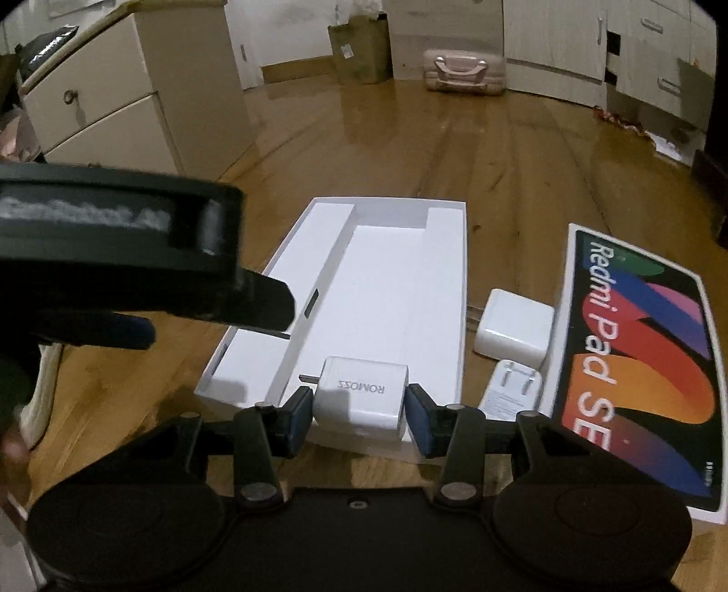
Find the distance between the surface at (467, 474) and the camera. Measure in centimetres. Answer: 6.2 cm.
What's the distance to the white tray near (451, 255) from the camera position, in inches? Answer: 11.0 in.
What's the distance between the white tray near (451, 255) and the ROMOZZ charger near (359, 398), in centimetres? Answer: 18.3 cm.
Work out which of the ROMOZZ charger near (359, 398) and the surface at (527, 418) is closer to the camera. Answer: The surface at (527, 418).
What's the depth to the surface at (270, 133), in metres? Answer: 0.711 m.
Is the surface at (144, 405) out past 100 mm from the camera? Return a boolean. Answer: True
